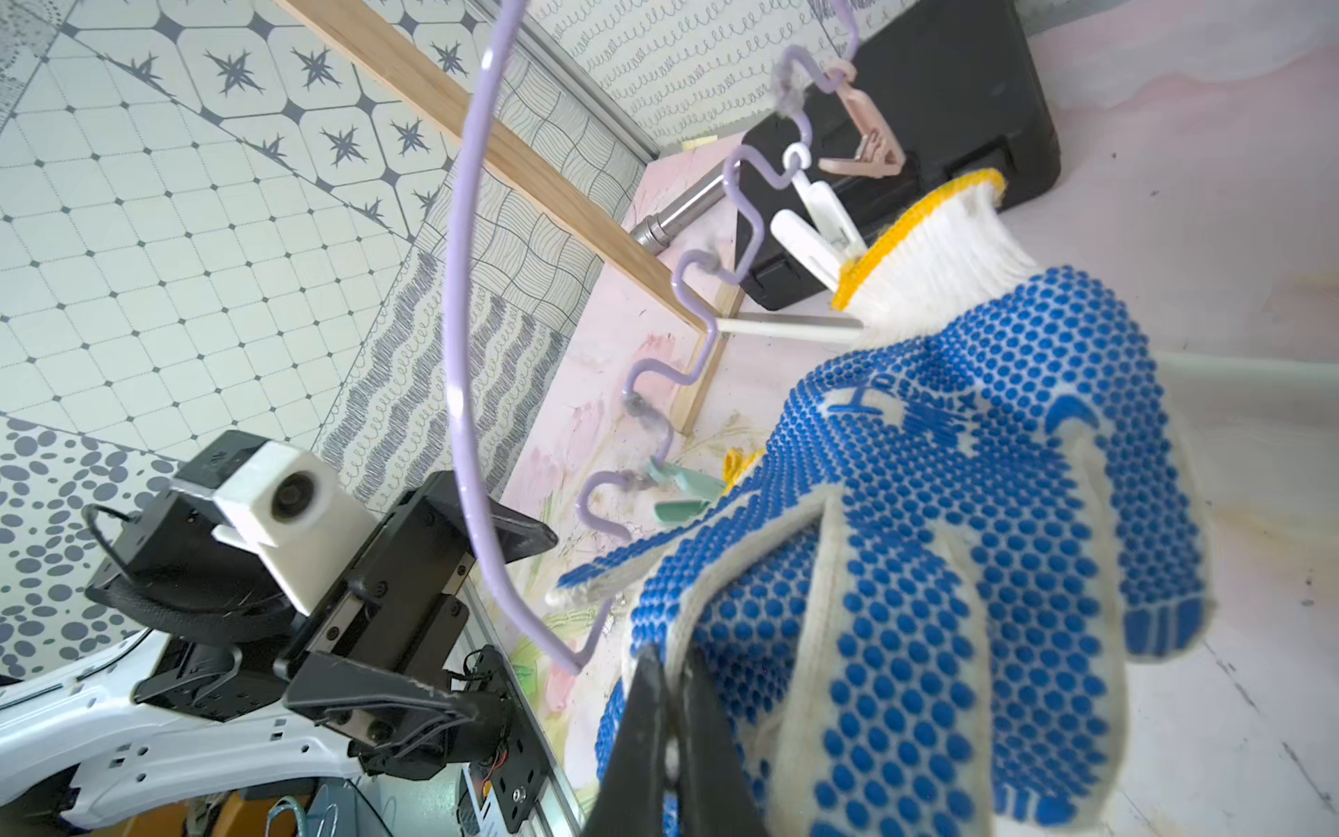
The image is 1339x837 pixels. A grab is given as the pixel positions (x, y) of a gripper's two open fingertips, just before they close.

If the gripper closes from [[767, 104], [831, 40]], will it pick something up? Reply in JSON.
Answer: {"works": false, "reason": "off_balance"}

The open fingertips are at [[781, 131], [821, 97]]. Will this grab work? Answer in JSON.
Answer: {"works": true}

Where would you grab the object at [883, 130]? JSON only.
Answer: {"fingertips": [[780, 135], [822, 96]]}

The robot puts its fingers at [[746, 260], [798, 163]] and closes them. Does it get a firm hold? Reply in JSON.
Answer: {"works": false, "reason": "blocked"}

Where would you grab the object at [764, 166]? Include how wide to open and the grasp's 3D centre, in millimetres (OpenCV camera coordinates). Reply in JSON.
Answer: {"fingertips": [[736, 229], [816, 186]], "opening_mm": 80, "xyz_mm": [94, -159, 400]}

